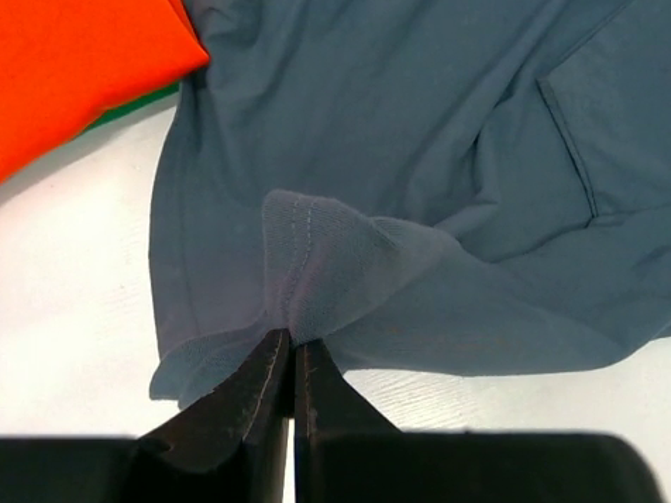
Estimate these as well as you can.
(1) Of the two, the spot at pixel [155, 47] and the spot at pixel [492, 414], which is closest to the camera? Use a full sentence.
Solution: Of the two, the spot at pixel [155, 47] and the spot at pixel [492, 414], the one nearest the camera is the spot at pixel [155, 47].
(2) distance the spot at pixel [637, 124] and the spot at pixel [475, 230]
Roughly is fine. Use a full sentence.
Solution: The spot at pixel [475, 230] lies at a distance from the spot at pixel [637, 124] of about 0.14 metres.
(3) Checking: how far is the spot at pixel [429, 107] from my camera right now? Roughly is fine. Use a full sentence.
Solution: The depth of the spot at pixel [429, 107] is 0.40 metres.
